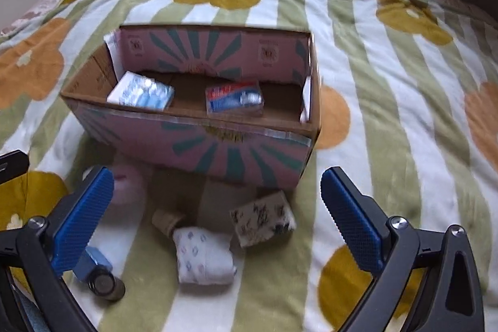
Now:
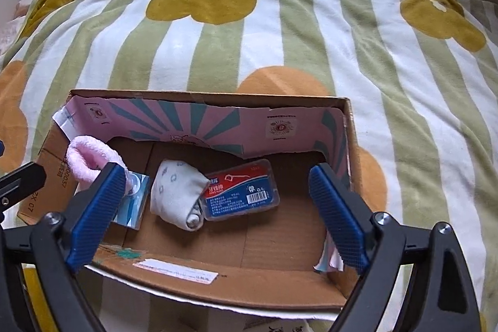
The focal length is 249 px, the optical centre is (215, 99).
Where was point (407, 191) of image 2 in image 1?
[368, 118]
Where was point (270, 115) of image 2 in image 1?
[261, 40]
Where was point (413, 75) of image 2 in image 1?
[379, 54]
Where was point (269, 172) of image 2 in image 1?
[257, 85]
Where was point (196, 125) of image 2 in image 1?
[210, 52]
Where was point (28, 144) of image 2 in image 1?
[61, 76]
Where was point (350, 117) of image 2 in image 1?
[311, 39]
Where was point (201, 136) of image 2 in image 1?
[212, 62]
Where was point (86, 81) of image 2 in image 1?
hidden
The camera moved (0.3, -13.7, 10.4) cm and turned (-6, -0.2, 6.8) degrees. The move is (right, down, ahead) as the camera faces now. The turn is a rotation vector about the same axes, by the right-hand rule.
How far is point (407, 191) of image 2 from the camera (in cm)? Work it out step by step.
Match in image 1: (368, 118)
Lens distortion: too large to triangulate
Depth by eye: about 20.6 cm
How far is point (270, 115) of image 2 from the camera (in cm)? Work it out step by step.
Match in image 1: (261, 40)
Lens distortion: small
With the camera's turn undone = (261, 40) rotated by (6, 0.2, -6.8) degrees = (254, 6)
Parallax in y = 6 - 115 = -109 px
Pixels from centre = 6 - 99 = -93 px
Depth = (focal length * move down - pixels from centre * move ahead) / parallax = (249 * (-13.7) - (-93) * 10.4) / (-109) = (-3411.3 - (-967.2)) / (-109) = -2444.1 / (-109) = 22.4 cm
